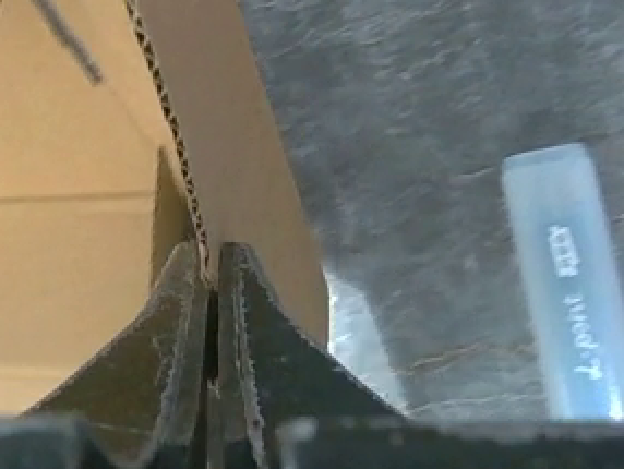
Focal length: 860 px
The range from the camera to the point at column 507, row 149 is 244 millimetres.
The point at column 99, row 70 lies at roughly 210 millimetres from the camera.
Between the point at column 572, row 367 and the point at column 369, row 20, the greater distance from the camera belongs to the point at column 369, row 20.
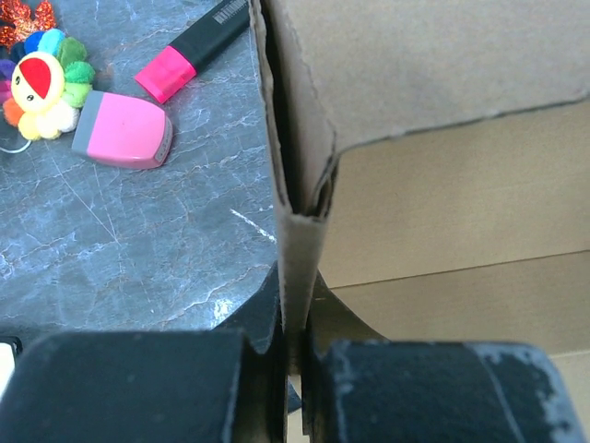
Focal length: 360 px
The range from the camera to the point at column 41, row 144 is 241 millimetres.
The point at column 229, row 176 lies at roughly 238 millimetres from the camera.
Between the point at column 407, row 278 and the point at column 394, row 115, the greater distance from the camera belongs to the point at column 407, row 278.
